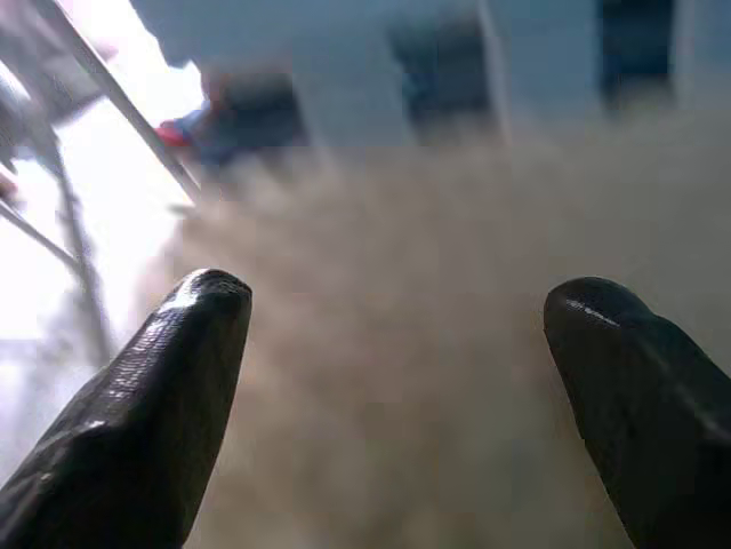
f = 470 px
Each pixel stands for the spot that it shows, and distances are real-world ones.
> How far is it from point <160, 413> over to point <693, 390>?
7.0 cm
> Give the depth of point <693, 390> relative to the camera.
6.0 cm
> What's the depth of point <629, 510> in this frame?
7.2 cm
